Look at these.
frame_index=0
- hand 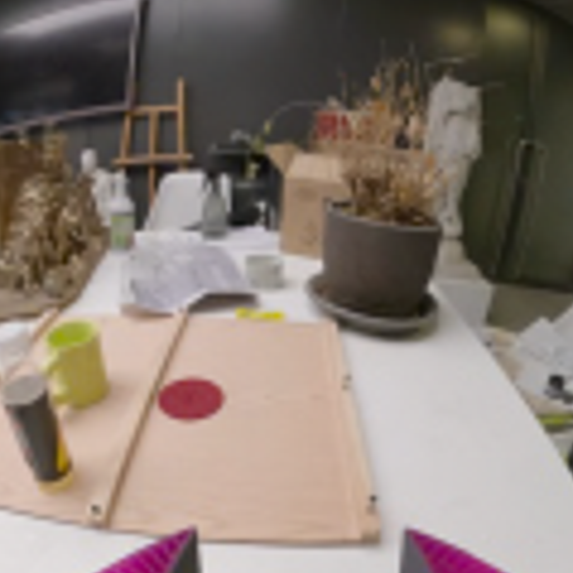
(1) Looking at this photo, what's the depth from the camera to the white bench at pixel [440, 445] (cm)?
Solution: 48.7
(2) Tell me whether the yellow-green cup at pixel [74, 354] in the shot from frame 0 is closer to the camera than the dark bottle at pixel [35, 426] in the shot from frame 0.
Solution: no
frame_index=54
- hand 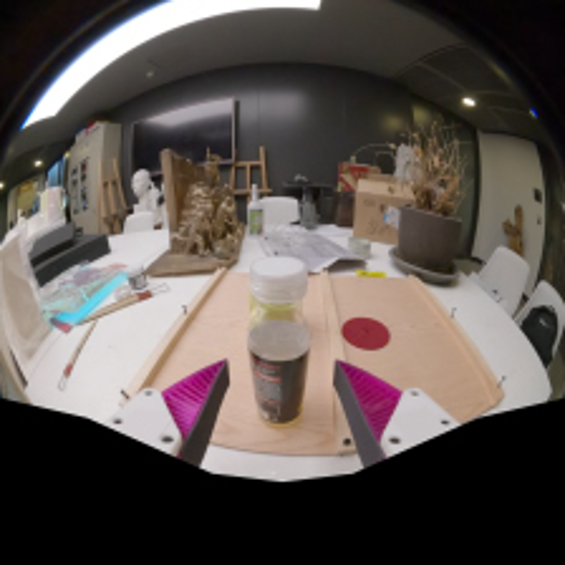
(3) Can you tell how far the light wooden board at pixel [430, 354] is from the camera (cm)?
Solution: 30.1
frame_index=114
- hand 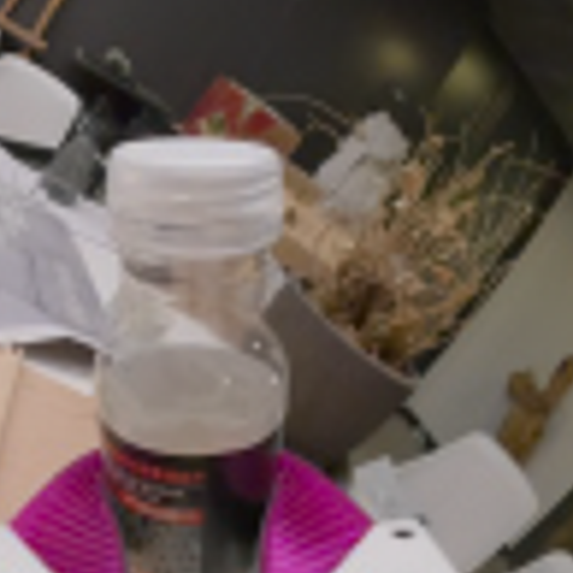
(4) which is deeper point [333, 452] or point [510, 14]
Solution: point [510, 14]
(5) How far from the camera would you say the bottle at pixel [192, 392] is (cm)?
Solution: 9.7
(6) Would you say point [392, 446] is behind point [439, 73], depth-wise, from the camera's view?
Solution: yes
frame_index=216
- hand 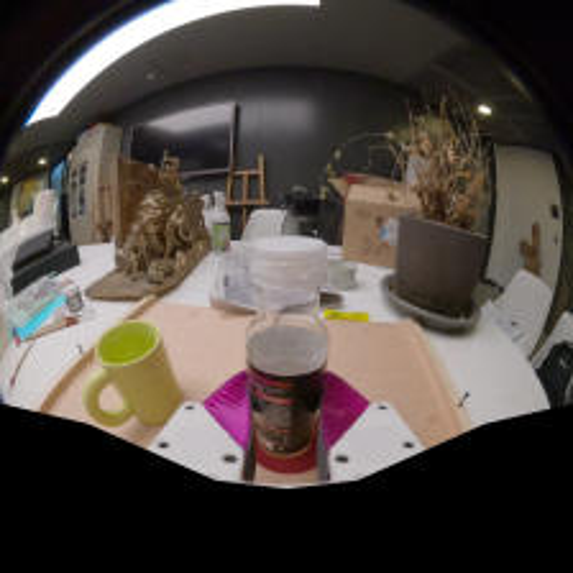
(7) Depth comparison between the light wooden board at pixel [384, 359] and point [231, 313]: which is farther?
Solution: point [231, 313]
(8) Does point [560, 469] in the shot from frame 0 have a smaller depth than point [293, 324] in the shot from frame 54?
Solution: no
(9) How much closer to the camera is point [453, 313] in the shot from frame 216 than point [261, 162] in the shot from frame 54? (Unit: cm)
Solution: 188.0
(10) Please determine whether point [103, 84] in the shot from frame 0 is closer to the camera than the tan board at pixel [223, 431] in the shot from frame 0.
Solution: no
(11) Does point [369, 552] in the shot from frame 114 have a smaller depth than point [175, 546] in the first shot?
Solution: yes
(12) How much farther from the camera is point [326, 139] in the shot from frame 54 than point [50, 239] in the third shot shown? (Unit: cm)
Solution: 144.5
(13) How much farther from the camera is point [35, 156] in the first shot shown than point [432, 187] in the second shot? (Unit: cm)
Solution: 47.2
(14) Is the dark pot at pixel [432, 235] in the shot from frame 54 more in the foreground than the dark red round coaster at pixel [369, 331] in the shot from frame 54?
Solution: no
